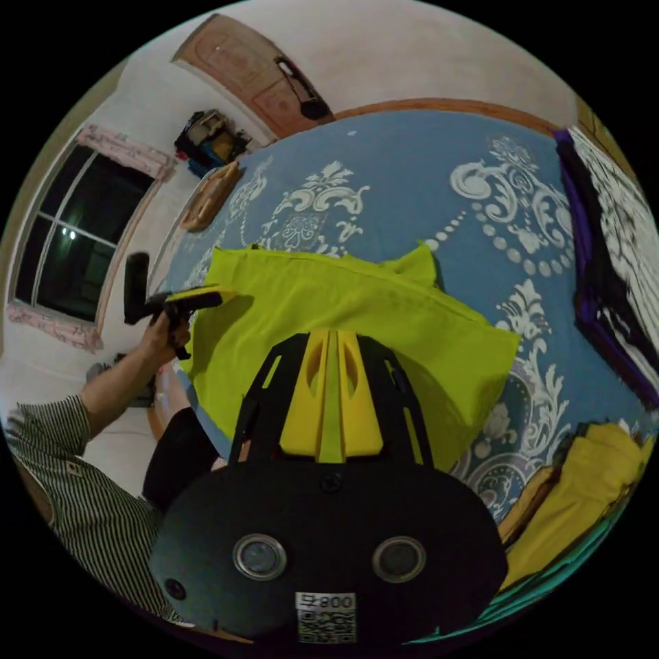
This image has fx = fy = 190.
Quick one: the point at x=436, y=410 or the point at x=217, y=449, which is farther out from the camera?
Farther: the point at x=217, y=449
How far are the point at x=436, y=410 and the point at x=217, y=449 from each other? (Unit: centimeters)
Best guess: 53.6 centimetres.
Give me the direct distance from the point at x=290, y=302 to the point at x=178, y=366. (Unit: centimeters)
That's roughly 59.2 centimetres.
